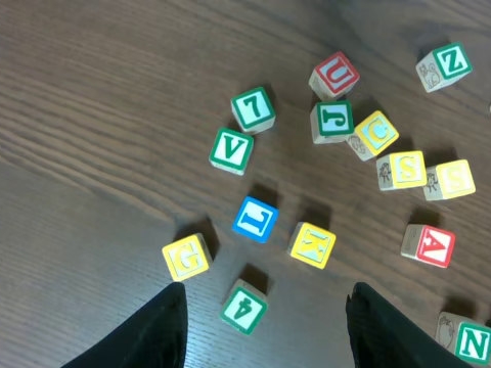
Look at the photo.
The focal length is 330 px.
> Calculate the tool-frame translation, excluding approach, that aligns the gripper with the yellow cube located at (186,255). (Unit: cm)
left by 6.3, down by 9.6
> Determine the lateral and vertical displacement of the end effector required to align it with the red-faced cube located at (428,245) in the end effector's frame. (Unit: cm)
right by 13.7, down by 9.7
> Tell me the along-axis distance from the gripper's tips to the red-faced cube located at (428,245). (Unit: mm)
157
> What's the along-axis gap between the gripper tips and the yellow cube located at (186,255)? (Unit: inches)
5.7
